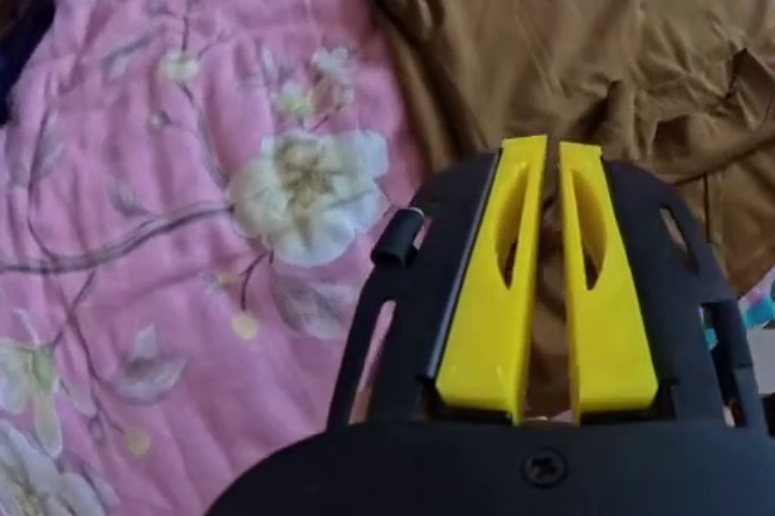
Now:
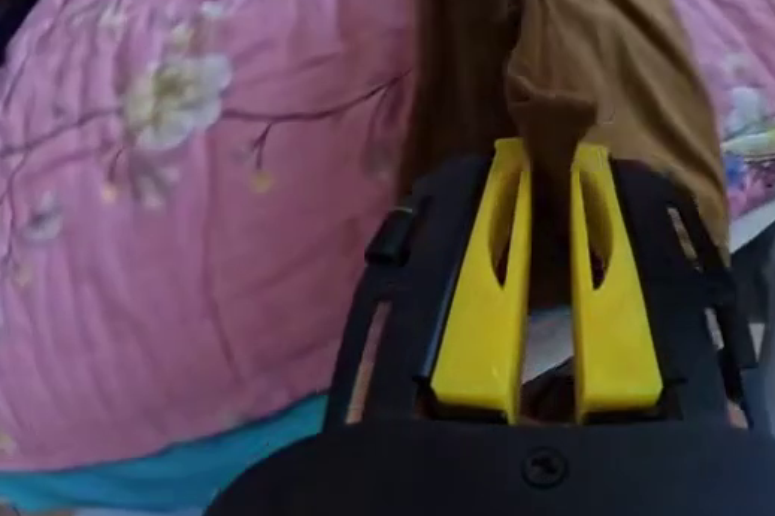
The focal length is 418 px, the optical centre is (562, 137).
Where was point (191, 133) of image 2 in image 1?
[354, 229]
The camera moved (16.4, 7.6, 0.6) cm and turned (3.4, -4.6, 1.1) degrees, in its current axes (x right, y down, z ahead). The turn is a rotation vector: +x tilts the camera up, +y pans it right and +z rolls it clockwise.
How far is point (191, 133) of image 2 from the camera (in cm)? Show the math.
Match in image 1: (354, 229)
Lens distortion: too large to triangulate
Depth ≈ 23.5 cm
